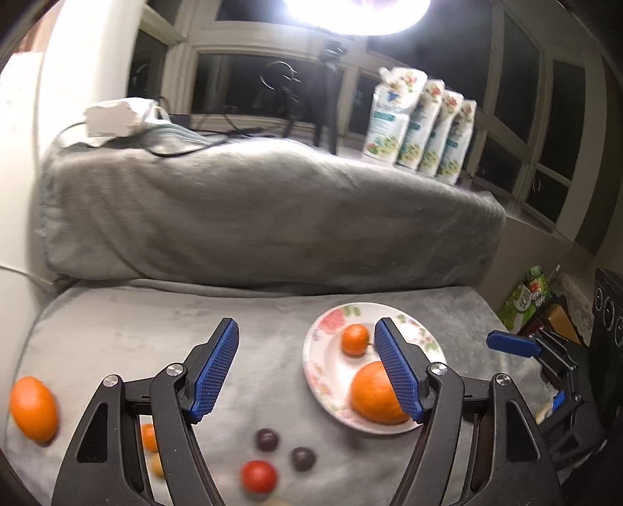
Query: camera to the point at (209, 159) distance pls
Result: 9.1 in.
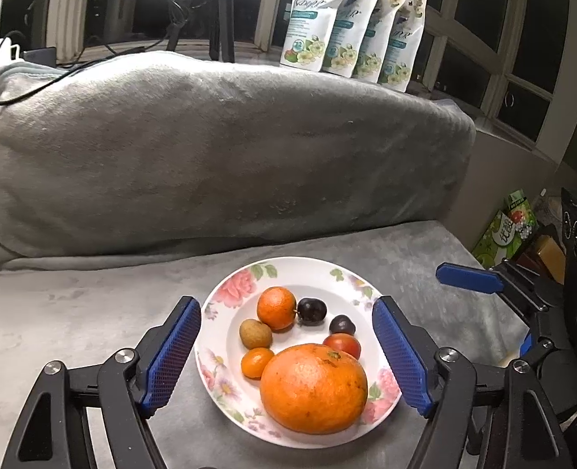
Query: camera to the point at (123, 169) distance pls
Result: 7.9 in.
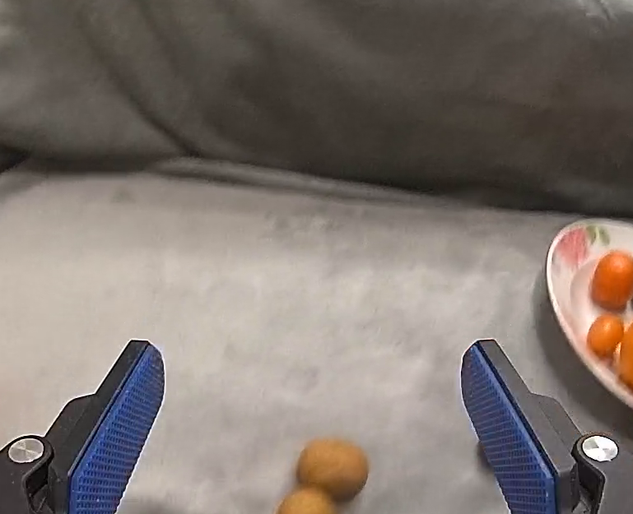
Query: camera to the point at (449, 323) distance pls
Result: 11.3 in.
